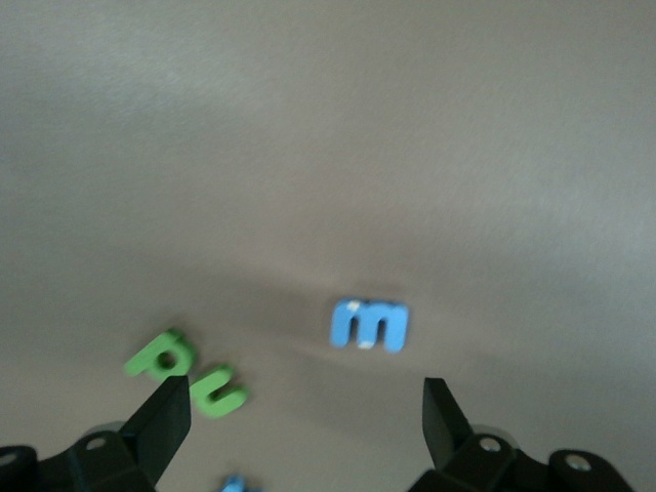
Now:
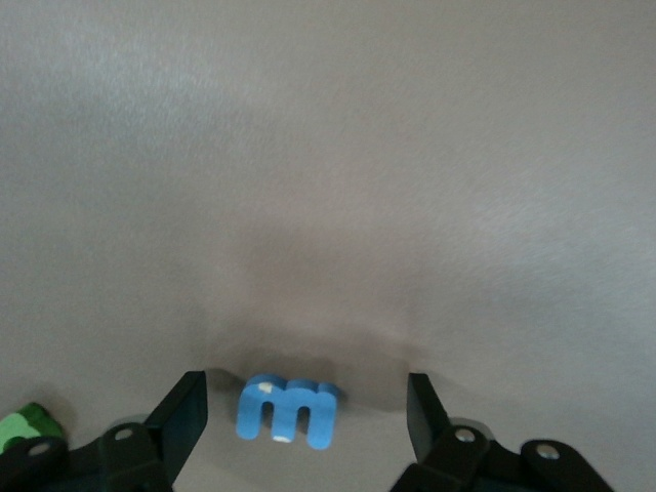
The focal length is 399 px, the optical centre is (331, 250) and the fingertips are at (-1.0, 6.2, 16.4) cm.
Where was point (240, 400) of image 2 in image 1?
[334, 316]
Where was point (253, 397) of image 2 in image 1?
[344, 313]
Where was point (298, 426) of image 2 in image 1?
[378, 335]
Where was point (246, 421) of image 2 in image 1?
[338, 333]
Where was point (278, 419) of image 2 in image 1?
[362, 331]
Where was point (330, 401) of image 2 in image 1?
[402, 315]
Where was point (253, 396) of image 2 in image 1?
[344, 312]
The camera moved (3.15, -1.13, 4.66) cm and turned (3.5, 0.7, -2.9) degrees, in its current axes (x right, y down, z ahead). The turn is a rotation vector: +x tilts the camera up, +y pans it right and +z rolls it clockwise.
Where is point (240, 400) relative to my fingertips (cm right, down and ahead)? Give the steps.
In image 1: (334, 316)
Lens distortion: small
With the camera's turn undone = (334, 316) rotated by (-3.5, -0.7, 2.9) degrees = (325, 341)
Disparity in x = 325 - 240 = 85 px
Pixels from centre = 325 - 331 = -6 px
Depth = (focal length · move right - pixels from centre · move ahead) / disparity = (399 · 3.15 - (-6) · 4.66) / 85 = (1256.85 - (-27.96)) / 85 = 1284.81 / 85 = 15.1 cm
Right of the camera = (x - centre x) · depth / focal length = (240 - 331) · 15.1 / 399 = -3.4 cm
Down from the camera = (y - centre y) · depth / focal length = (400 - 250) · 15.1 / 399 = 5.7 cm
Offset = (right, down, depth) - fingertips = (-3.4, 5.7, 15.1) - (-1.0, 6.2, 16.4) = (-2.4, -0.5, -1.3) cm
Is that point where the fingertips would close? maybe
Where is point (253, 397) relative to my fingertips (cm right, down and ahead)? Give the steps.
In image 1: (344, 313)
Lens distortion: small
With the camera's turn undone = (344, 313) rotated by (-3.5, -0.7, 2.9) degrees = (335, 339)
Disparity in x = 335 - 253 = 82 px
Pixels from centre = 335 - 331 = 4 px
Depth = (focal length · move right - pixels from centre · move ahead) / disparity = (399 · 3.15 - 4 · 4.66) / 82 = (1256.85 - 18.64) / 82 = 1238.21 / 82 = 15.1 cm
Right of the camera = (x - centre x) · depth / focal length = (253 - 331) · 15.1 / 399 = -3.0 cm
Down from the camera = (y - centre y) · depth / focal length = (397 - 250) · 15.1 / 399 = 5.6 cm
Offset = (right, down, depth) - fingertips = (-3.0, 5.6, 15.1) - (-1.0, 6.2, 16.4) = (-2.0, -0.6, -1.3) cm
Is that point where the fingertips would close? yes
